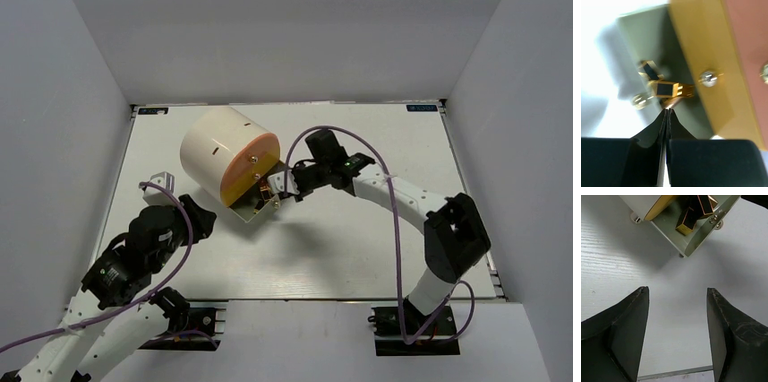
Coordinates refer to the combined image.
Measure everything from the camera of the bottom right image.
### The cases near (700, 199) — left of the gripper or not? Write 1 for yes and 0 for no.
0

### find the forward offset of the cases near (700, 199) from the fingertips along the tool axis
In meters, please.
0.230 meters

